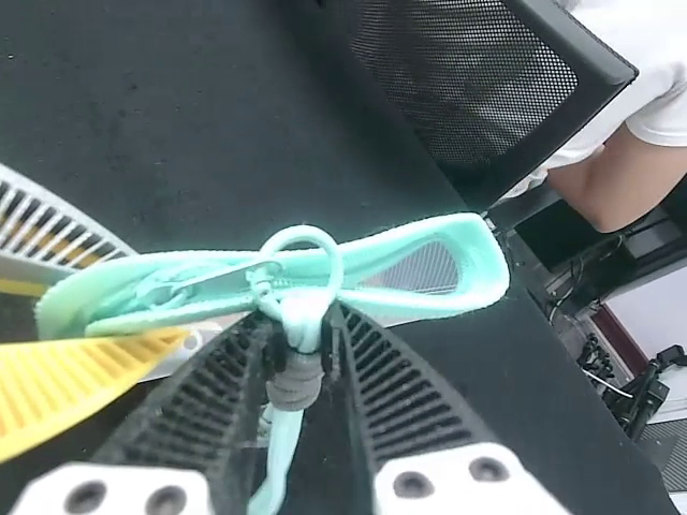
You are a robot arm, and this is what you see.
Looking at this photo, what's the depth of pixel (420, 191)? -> 43.8cm
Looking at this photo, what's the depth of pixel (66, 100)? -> 33.2cm
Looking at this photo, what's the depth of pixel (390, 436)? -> 8.8cm
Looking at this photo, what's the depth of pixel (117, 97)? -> 35.1cm
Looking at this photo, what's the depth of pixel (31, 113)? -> 31.7cm
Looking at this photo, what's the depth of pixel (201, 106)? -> 37.9cm
